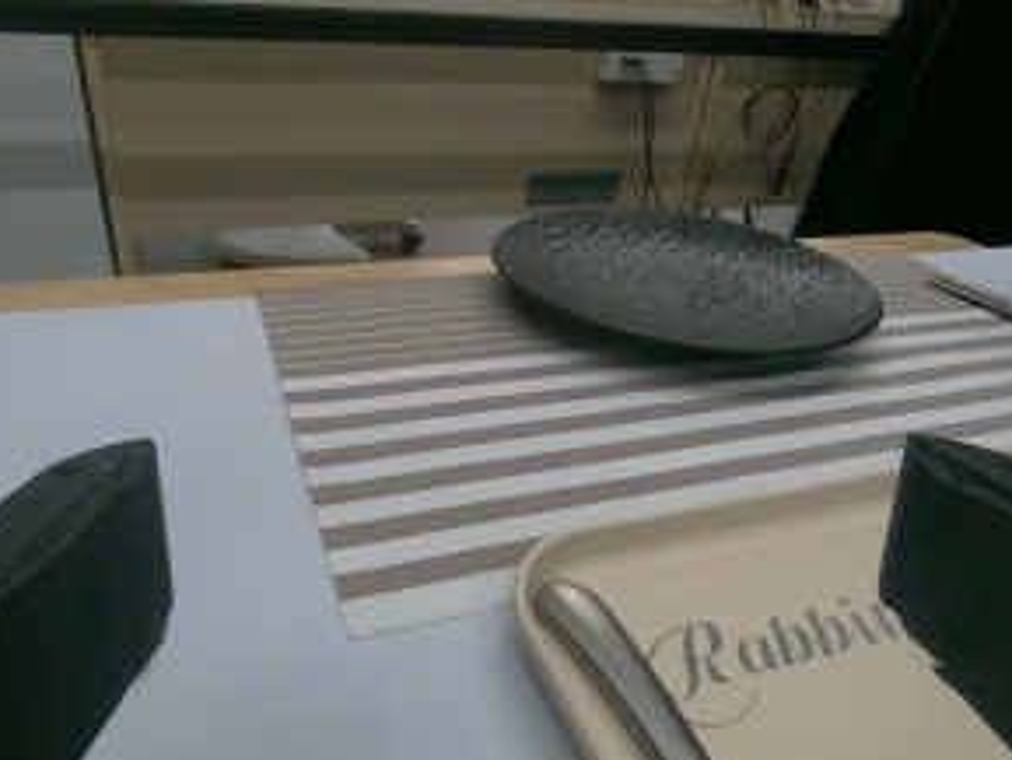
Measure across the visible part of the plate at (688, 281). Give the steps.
Real size ≈ 20.0 cm
Edge pixels: (497, 243), (878, 319)
Size in the image = sqrt((878 - 497)^2 + (319 - 243)^2) = 389 px
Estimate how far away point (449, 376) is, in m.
0.341
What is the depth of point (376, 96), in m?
1.336
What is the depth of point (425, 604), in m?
0.221
